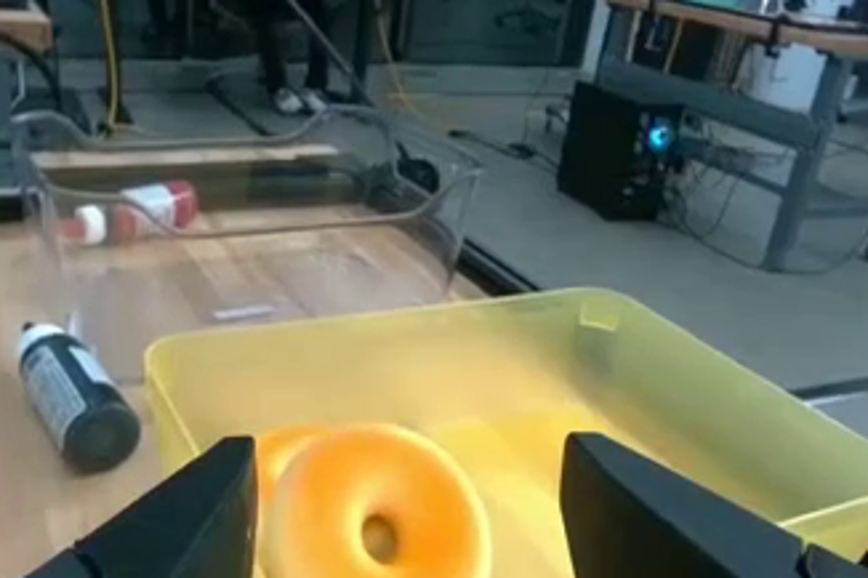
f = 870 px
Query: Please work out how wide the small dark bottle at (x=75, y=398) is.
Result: 1.4 in
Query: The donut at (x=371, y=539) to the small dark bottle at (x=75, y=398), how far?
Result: 6.1 in
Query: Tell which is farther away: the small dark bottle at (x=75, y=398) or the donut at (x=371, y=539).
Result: The small dark bottle
